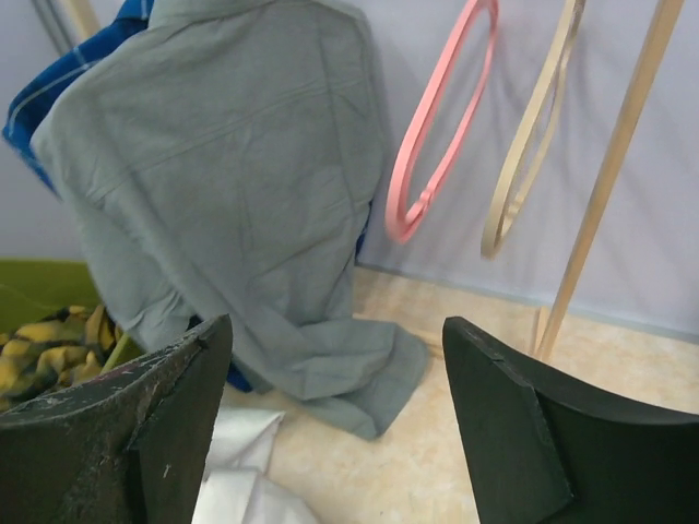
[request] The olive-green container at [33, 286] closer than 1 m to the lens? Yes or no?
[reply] Yes
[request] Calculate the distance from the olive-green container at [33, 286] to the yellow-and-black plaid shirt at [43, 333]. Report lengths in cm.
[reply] Approximately 11.7 cm
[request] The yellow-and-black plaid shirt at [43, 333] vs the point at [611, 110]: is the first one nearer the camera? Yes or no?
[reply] No
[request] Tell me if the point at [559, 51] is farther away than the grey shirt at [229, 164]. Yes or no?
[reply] No
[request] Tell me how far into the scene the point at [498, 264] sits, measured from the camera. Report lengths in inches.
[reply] Approximately 29.6 in
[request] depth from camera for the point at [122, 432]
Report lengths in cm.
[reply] Approximately 7.4 cm
